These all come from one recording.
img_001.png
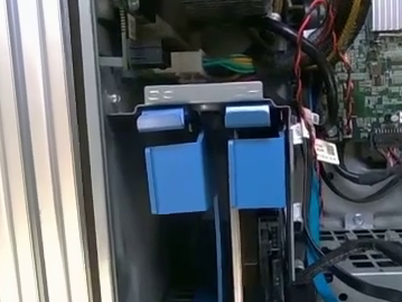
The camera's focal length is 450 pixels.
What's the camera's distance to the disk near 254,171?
Along the camera's viewing axis, the disk near 254,171 is 15.8 cm out.
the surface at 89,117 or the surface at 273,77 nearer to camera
For the surface at 89,117 versus the surface at 273,77, closer to the camera is the surface at 89,117.
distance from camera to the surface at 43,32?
The estimated depth of the surface at 43,32 from the camera is 34.0 cm.
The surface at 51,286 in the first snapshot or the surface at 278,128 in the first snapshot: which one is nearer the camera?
Comparing how far the surface at 51,286 in the first snapshot and the surface at 278,128 in the first snapshot are from the camera, the nearer is the surface at 278,128 in the first snapshot.
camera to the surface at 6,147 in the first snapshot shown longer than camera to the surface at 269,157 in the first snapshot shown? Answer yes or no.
Yes
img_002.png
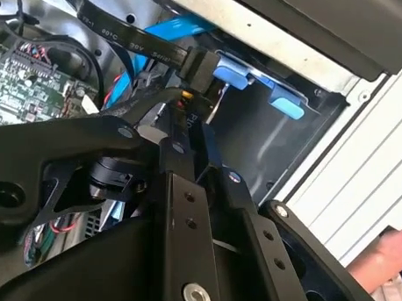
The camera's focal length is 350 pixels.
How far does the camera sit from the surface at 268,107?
The surface at 268,107 has a depth from the camera of 21.9 cm.
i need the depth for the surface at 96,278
Seen from the camera, the surface at 96,278 lies at a depth of 6.7 cm.
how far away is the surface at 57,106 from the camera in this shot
The distance between the lens and the surface at 57,106 is 28.2 cm.
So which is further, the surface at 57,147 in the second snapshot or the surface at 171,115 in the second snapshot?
In terms of distance to the camera, between the surface at 57,147 in the second snapshot and the surface at 171,115 in the second snapshot the larger belongs to the surface at 171,115 in the second snapshot.
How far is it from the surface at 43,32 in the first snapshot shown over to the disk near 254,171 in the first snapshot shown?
The distance separating the surface at 43,32 in the first snapshot shown and the disk near 254,171 in the first snapshot shown is roughly 24.6 cm.
